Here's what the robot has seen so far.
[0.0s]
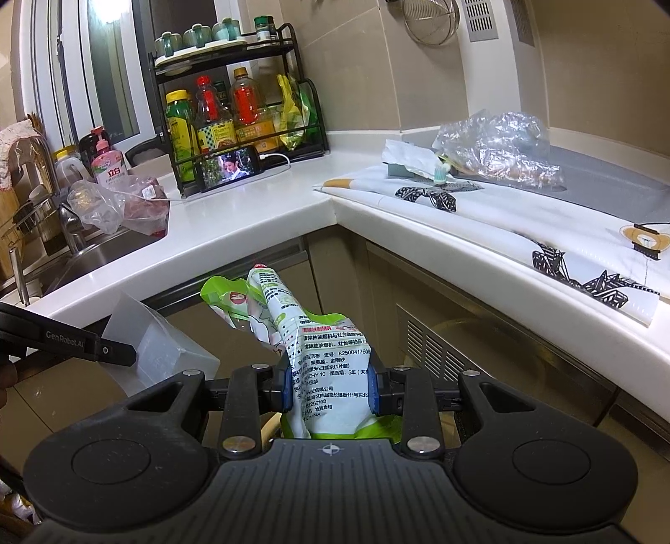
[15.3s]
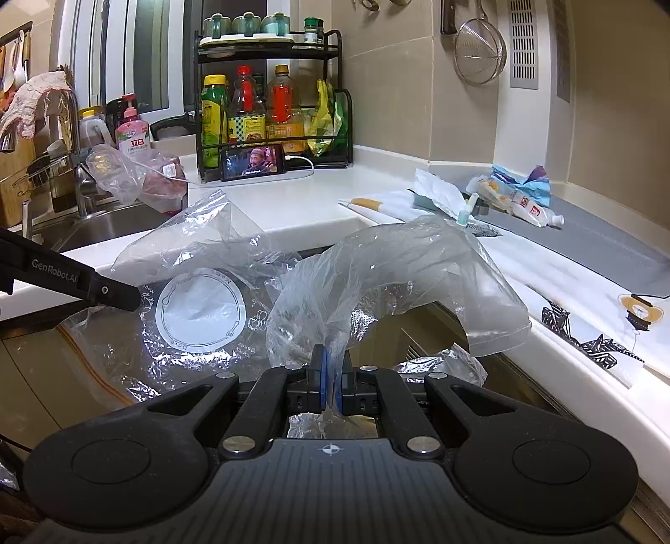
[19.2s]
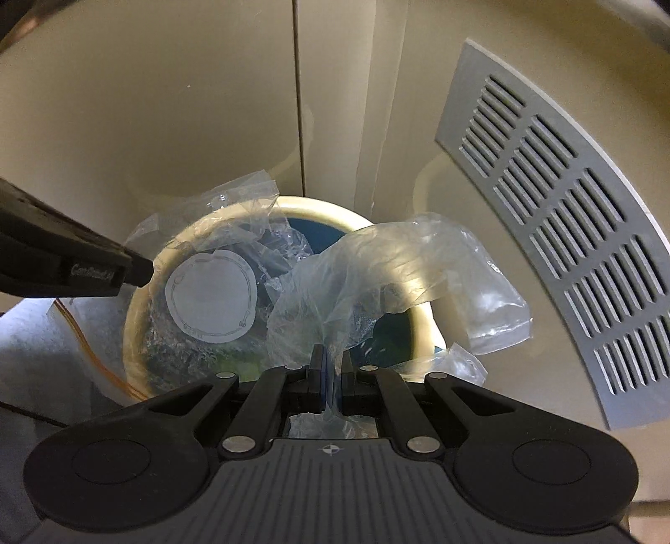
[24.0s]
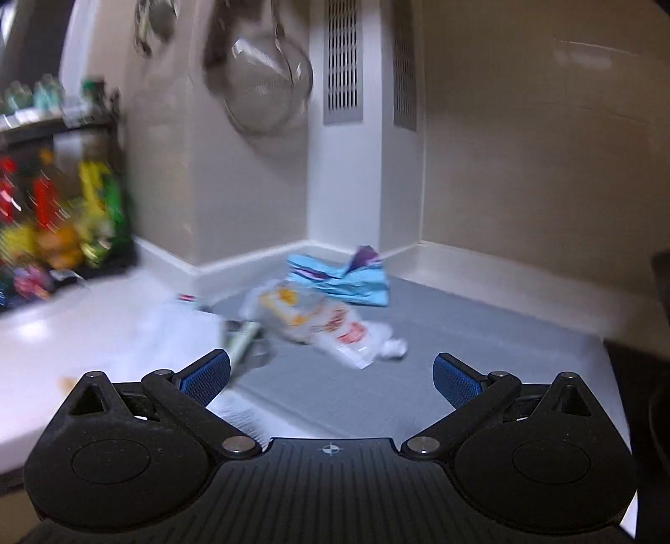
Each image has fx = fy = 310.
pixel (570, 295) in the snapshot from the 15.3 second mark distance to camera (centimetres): 23.4
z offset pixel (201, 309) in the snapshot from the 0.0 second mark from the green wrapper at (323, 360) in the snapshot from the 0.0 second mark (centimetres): 28.7
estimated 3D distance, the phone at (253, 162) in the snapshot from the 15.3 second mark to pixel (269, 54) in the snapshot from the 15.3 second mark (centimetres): 34.8
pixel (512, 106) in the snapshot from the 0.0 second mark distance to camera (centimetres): 51.9
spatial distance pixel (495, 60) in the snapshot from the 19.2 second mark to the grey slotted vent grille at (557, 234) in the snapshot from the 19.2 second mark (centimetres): 10.2
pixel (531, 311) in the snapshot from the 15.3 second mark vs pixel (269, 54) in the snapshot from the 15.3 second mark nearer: pixel (531, 311) in the snapshot from the 15.3 second mark
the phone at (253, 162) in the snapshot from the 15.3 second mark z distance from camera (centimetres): 73.1
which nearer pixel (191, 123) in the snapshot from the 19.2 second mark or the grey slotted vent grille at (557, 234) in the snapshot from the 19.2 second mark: grey slotted vent grille at (557, 234) in the snapshot from the 19.2 second mark
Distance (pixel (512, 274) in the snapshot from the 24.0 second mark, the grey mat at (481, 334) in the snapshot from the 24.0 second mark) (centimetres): 18.9
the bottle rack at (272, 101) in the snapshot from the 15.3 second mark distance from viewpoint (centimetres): 72.8
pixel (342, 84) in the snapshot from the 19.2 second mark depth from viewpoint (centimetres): 20.4
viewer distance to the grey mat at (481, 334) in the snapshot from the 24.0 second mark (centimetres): 36.0
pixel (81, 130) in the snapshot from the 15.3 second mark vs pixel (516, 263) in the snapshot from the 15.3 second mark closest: pixel (516, 263) in the snapshot from the 15.3 second mark
